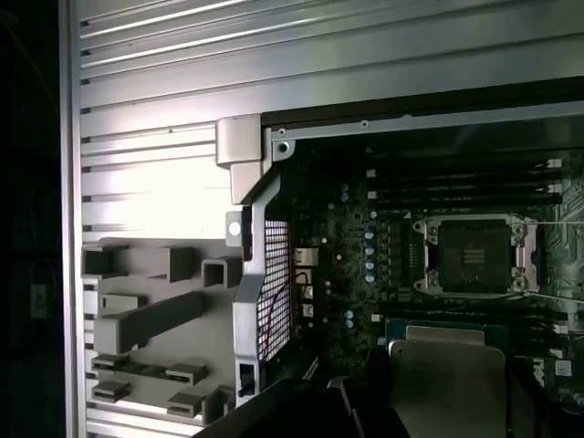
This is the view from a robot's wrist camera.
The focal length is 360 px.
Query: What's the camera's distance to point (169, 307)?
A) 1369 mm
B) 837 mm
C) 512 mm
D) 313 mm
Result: D)
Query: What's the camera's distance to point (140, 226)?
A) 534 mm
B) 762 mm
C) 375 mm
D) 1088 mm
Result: C)
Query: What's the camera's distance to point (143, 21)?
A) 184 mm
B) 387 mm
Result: B)
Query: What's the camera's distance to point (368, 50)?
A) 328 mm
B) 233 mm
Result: A)
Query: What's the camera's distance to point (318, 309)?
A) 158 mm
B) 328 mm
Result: B)
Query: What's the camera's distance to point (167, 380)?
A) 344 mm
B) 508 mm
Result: A)
